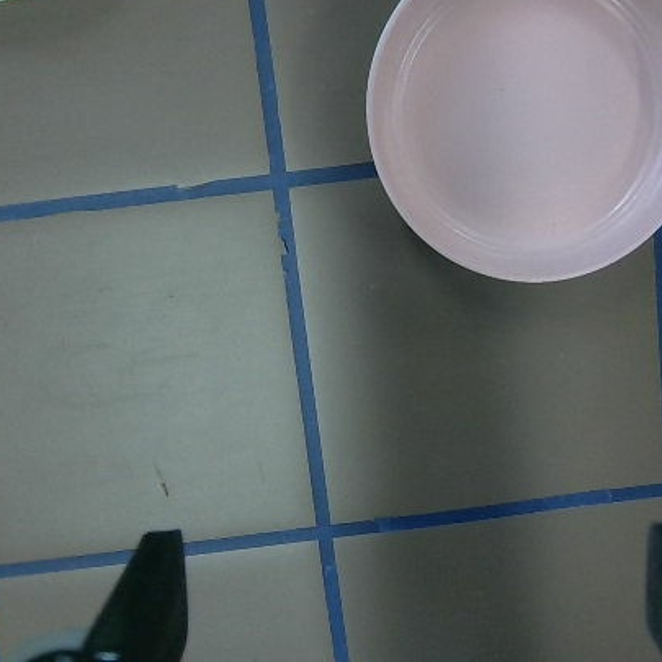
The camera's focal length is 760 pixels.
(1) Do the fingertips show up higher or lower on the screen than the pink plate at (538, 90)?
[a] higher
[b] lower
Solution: b
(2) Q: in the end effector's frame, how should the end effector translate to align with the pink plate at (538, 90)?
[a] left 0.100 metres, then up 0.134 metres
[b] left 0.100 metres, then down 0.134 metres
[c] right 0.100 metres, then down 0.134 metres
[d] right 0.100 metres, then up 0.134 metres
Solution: d
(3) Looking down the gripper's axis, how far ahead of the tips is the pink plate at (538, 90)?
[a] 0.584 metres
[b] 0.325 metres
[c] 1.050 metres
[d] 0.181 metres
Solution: b
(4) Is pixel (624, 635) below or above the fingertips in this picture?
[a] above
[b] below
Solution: b
